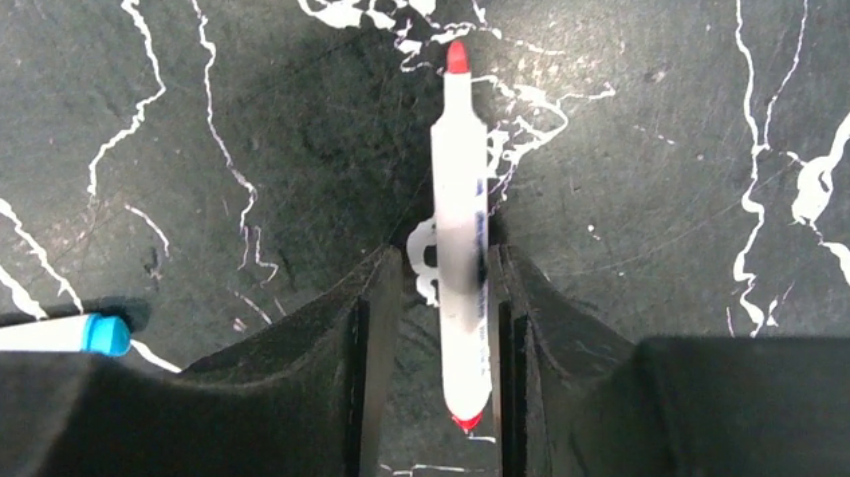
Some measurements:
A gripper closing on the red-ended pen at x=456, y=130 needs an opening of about 1.2 cm.
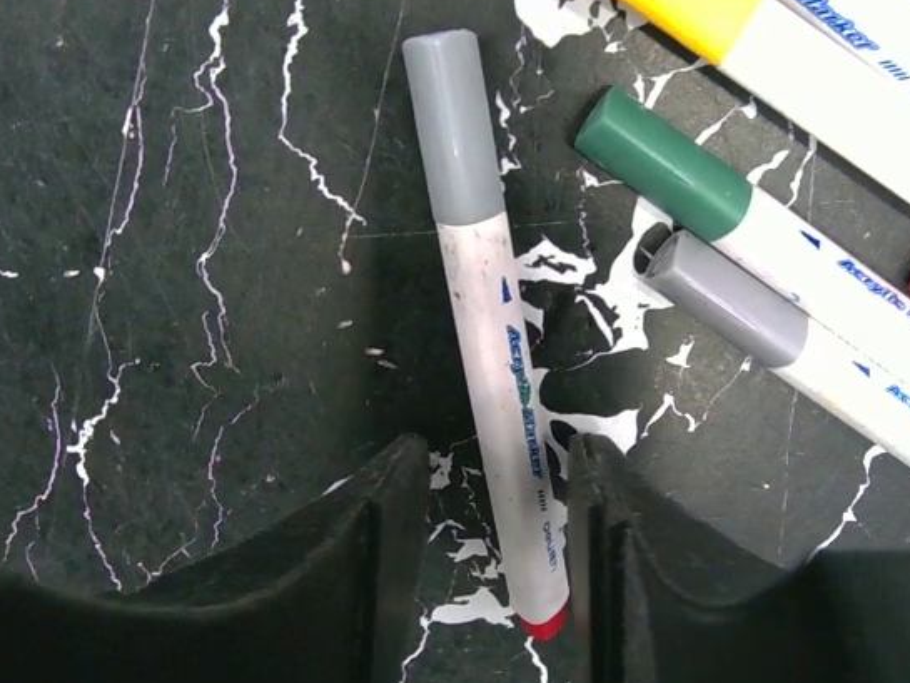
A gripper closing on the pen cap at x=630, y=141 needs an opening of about 1.2 cm.
